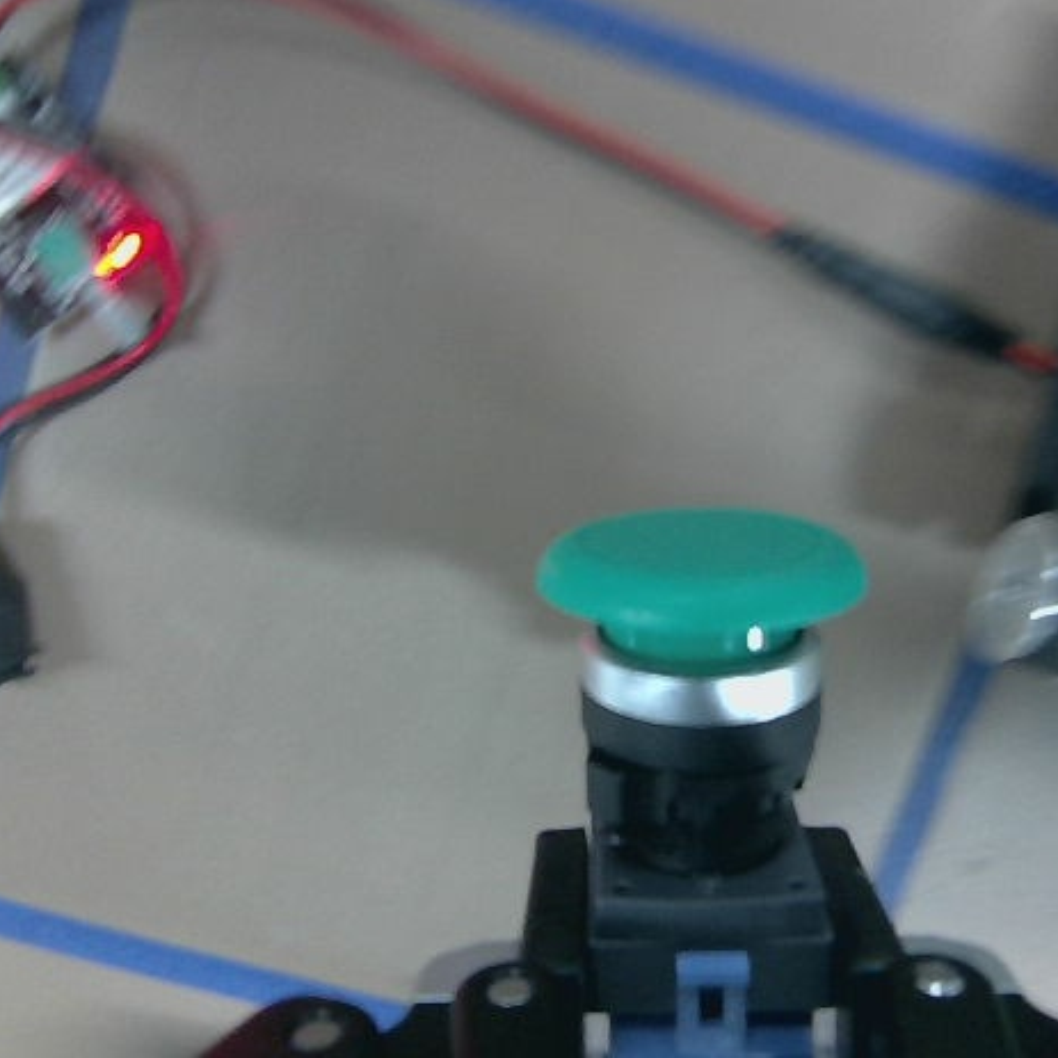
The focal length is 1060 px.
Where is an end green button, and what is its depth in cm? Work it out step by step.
Pixel: (684, 588)
Opposite edges: (545, 596), (864, 583)
Apparent size = √((864 − 545)² + (596 − 583)²) = 319 px
Actual size ≈ 4.0 cm
Depth = focal length × actual size / apparent size = 1060 × 4.0 / 319 = 13.3 cm
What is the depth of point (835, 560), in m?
0.13
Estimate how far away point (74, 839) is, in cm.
25.8
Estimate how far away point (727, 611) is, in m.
0.12
